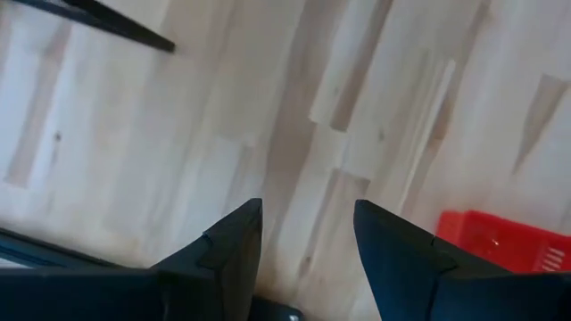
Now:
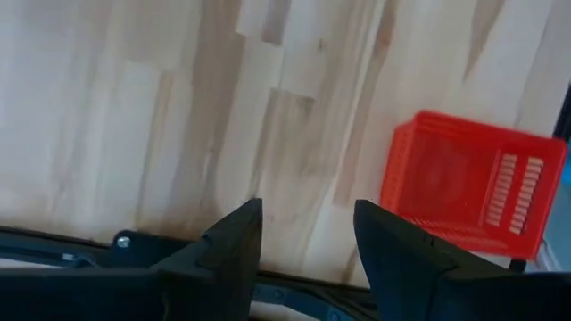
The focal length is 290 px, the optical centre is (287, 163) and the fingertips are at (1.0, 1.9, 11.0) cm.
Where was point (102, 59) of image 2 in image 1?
[196, 133]
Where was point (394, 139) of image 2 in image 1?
[441, 221]
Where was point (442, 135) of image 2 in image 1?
[487, 225]
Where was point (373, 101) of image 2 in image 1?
[424, 186]
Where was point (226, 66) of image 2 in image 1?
[297, 147]
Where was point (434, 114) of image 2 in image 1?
[481, 212]
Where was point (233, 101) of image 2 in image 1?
[300, 177]
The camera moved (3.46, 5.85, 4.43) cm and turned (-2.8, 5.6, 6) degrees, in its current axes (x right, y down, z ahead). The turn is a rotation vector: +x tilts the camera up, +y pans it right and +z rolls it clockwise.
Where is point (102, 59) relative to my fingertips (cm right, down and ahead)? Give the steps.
Match in image 1: (196, 133)
Lens distortion: small
Corrected for the turn = (196, 133) rotated by (2.8, -5.6, -6) degrees = (160, 129)
Parallax in y = 129 - 59 = 70 px
Pixels from centre = 129 - 163 = -34 px
Depth = (focal length * move down - pixels from centre * move ahead) / parallax = (290 * 5.85 - (-34) * 4.43) / 70 = (1696.5 - (-150.62)) / 70 = 1847.12 / 70 = 26.4 cm
Right of the camera ≈ -17.1 cm
Down from the camera ≈ -9.6 cm
From the fingertips = (right, down, depth) - fingertips = (-17.1, -9.6, 26.4) - (1.0, 1.9, 11.0) = (-18.1, -11.5, 15.4) cm
If I closed now, would that point be between the fingertips? no
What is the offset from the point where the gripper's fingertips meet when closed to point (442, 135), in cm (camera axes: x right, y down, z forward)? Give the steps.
Match in image 1: (487, 225)
Lens distortion: small
Corrected for the turn = (487, 225) rotated by (2.8, -5.6, -6) degrees = (451, 189)
Parallax in y = 189 - 135 = 54 px
Pixels from centre = 189 - 163 = 26 px
Depth = (focal length * move down - pixels from centre * move ahead) / parallax = (290 * 5.85 - 26 * 4.43) / 54 = (1696.5 - 115.18) / 54 = 1581.32 / 54 = 29.3 cm
Right of the camera = (x - centre x) * depth / focal length = (442 - 287) * 29.3 / 290 = 15.7 cm
Down from the camera = (y - centre y) * depth / focal length = (135 - 163) * 29.3 / 290 = -2.8 cm
From the fingertips = (right, down, depth) - fingertips = (15.7, -2.8, 29.3) - (1.0, 1.9, 11.0) = (14.7, -4.7, 18.3) cm
If I closed now, would that point be between the fingertips? no
